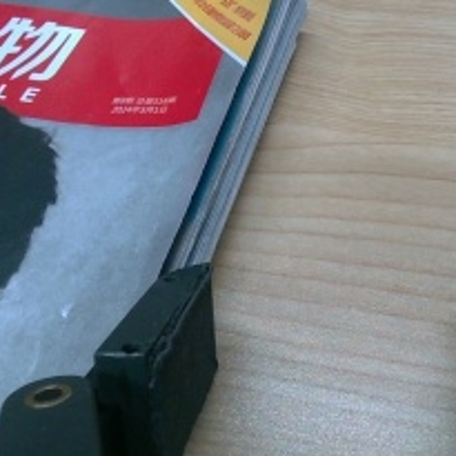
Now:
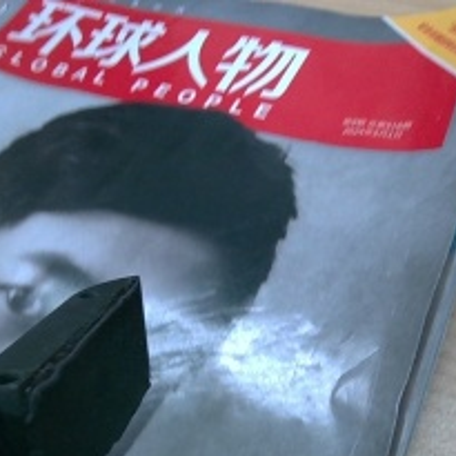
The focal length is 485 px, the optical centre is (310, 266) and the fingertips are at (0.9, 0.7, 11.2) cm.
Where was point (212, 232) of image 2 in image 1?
out of view
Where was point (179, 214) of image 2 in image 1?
out of view
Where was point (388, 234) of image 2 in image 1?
[141, 210]
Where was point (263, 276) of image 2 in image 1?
[15, 267]
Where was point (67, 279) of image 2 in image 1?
out of view
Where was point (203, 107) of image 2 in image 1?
out of view
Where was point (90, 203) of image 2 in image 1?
out of view
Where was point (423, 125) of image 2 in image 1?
[185, 99]
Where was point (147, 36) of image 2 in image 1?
out of view
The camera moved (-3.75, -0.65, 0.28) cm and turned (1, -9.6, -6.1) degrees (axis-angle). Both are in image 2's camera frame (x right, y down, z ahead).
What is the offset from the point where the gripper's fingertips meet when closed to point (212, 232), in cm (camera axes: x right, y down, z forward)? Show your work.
In image 1: out of view, so can't triangulate
Depth ≈ 12.8 cm
Right of the camera = (x - centre x) · depth / focal length = (212 - 310) · 12.8 / 485 = -2.6 cm
Down from the camera = (y - centre y) · depth / focal length = (232 - 266) · 12.8 / 485 = -0.9 cm
Offset = (right, down, depth) - fingertips = (-2.6, -0.9, 12.8) - (0.9, 0.7, 11.2) = (-3.5, -1.6, 1.6) cm
Would the fingertips close on that exact spot? no
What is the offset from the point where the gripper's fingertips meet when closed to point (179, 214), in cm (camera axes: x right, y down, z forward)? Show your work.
In image 1: out of view, so can't triangulate
Depth ≈ 13.2 cm
Right of the camera = (x - centre x) · depth / focal length = (179 - 310) · 13.2 / 485 = -3.6 cm
Down from the camera = (y - centre y) · depth / focal length = (214 - 266) · 13.2 / 485 = -1.4 cm
Offset = (right, down, depth) - fingertips = (-3.6, -1.4, 13.2) - (0.9, 0.7, 11.2) = (-4.5, -2.1, 2.0) cm
Would the fingertips close on that exact spot? no
